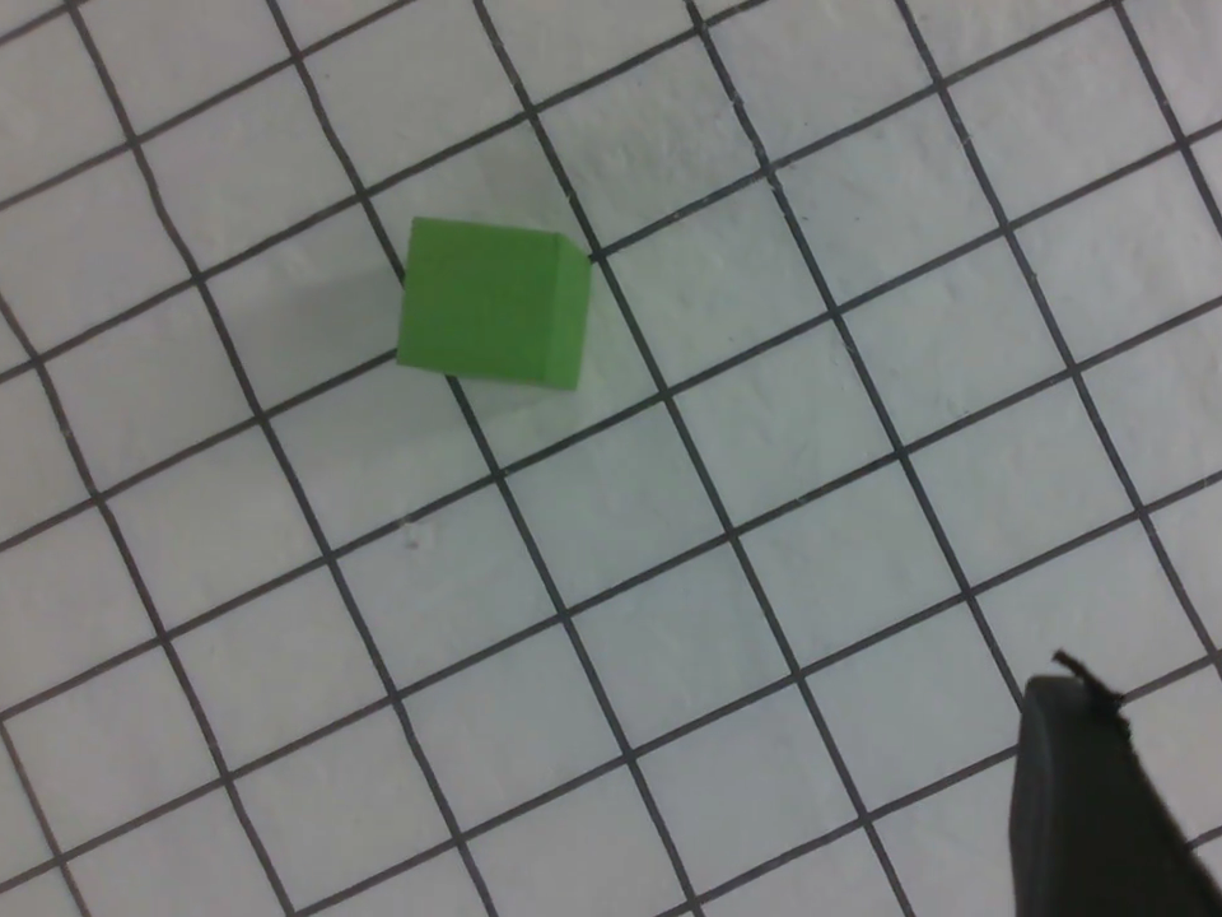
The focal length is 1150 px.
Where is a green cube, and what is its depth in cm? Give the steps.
Position in the image: (497, 303)
Edges: (403, 292), (588, 314)
Apparent size = sqrt((588 - 403)^2 + (314 - 292)^2) = 186 px
True size ≈ 4.4 cm
Distance = focal length * true size / apparent size = 1150 * 4.4 / 186 = 27.2 cm
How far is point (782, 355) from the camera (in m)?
0.294
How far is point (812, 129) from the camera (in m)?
0.297
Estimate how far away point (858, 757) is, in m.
0.289
